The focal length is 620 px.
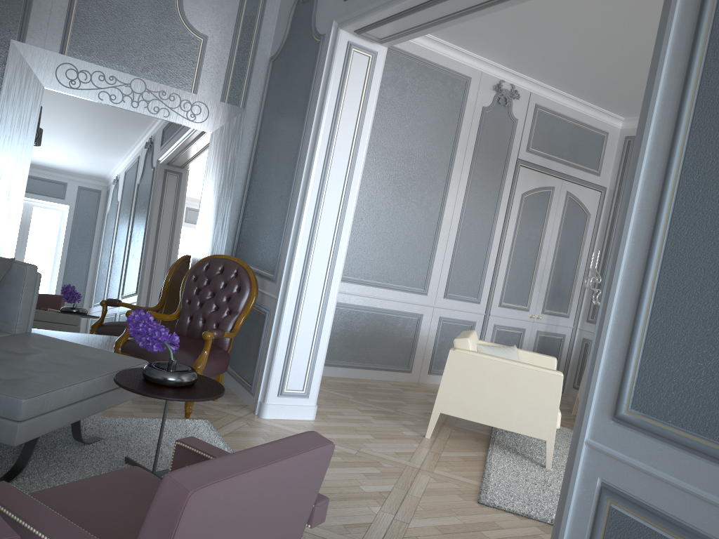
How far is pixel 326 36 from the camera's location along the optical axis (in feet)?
11.5

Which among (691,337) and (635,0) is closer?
(691,337)

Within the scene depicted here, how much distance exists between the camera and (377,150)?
15.7ft

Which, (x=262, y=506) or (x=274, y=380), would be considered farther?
(x=274, y=380)

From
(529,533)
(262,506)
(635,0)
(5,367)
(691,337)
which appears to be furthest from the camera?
(635,0)

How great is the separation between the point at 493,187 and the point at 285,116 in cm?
226

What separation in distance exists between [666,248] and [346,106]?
7.45ft

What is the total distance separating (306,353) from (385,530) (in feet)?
4.36

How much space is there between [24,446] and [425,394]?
3177 millimetres

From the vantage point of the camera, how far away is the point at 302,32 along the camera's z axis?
3.82 meters

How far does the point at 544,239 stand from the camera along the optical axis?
579 cm

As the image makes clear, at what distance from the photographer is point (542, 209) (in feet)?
18.8

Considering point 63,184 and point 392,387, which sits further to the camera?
point 392,387

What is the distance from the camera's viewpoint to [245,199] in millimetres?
4223

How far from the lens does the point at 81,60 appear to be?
3701mm

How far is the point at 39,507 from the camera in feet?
3.75

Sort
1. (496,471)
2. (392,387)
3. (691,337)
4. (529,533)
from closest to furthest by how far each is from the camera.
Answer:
(691,337)
(529,533)
(496,471)
(392,387)

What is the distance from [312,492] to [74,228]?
9.44 ft

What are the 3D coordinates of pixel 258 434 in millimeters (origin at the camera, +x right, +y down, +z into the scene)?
(-515, 897, 3180)

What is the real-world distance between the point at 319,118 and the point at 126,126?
4.14 feet

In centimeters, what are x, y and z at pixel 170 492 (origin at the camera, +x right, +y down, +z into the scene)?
(-30, 38, 101)

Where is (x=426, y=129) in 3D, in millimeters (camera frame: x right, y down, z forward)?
(537, -1036, 4990)

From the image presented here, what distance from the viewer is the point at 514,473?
3.33 meters
